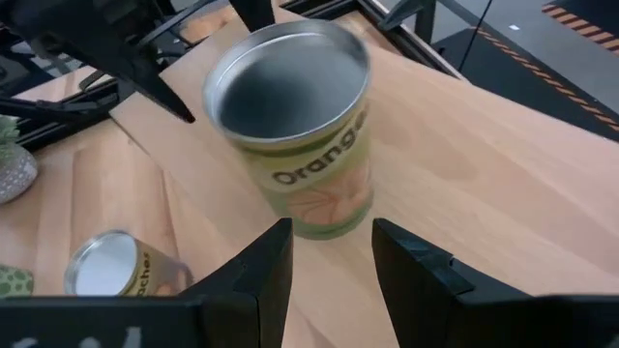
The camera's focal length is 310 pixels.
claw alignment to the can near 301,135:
left: 1.3 cm / up: 3.0 cm
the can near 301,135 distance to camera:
11.0 cm
